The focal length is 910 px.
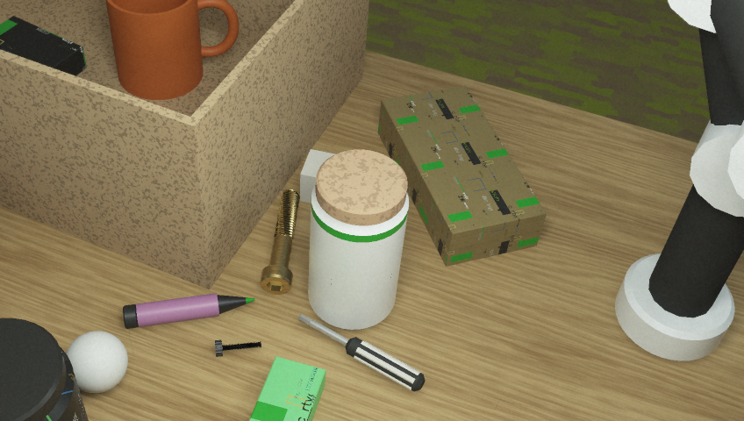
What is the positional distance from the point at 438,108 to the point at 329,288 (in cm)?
23.5

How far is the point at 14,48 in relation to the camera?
85.4 centimetres

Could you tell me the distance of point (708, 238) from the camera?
2.051 ft

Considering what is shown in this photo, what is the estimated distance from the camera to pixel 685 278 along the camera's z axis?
2.158ft

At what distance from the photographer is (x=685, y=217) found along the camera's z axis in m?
0.637

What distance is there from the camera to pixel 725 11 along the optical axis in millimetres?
498

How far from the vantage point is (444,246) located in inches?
29.16

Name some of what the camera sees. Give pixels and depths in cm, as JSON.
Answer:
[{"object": "bolt", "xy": [227, 347], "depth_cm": 67.0}, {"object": "ball", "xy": [97, 360], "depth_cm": 61.7}]

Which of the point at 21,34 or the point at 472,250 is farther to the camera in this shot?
the point at 21,34

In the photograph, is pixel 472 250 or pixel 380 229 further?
pixel 472 250

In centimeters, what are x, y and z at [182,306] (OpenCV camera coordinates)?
(-14.1, 7.2, 68.1)

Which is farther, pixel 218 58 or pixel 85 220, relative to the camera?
pixel 218 58

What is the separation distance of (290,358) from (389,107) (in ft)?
0.842

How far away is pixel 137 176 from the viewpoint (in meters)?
0.653

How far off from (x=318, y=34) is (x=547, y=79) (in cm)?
169.0

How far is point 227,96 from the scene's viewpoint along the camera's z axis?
0.623 metres

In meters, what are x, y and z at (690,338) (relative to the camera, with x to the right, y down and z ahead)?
(0.235, 0.095, 0.675)

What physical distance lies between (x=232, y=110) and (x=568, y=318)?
30.8 cm
